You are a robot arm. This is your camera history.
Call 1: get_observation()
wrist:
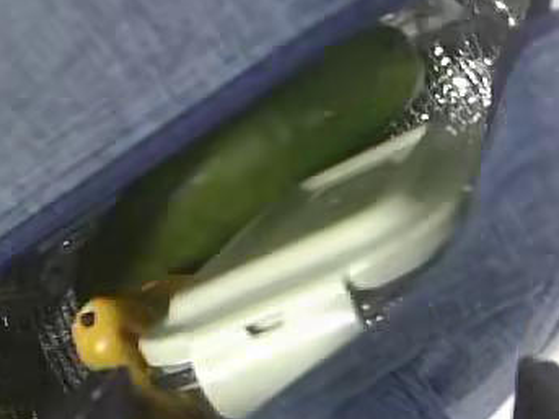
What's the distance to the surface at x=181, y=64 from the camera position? It's roughly 17.5 cm from the lens.
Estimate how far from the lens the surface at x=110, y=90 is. 17.8 cm, roughly.
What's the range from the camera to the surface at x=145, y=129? The camera is 17.5 cm from the surface at x=145, y=129.
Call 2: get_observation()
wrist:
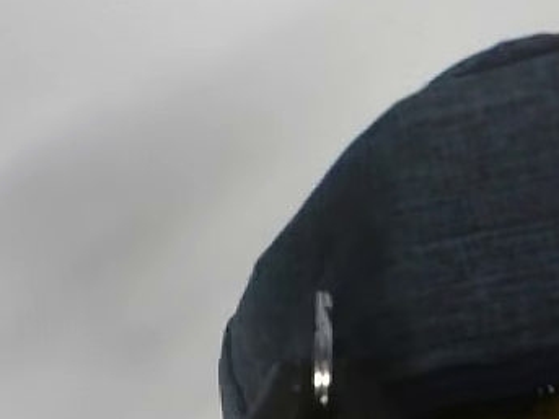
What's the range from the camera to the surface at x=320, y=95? The camera is 44.3 cm from the surface at x=320, y=95.
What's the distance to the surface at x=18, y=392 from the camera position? Roughly 31.9 cm from the viewpoint.
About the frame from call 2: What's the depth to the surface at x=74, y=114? It's about 42.3 cm away.
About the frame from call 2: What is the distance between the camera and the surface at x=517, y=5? Maybe 50.8 cm.
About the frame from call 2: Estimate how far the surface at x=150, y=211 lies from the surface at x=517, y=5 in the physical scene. Close to 27.8 cm.
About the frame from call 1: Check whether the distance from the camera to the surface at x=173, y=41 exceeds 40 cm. no
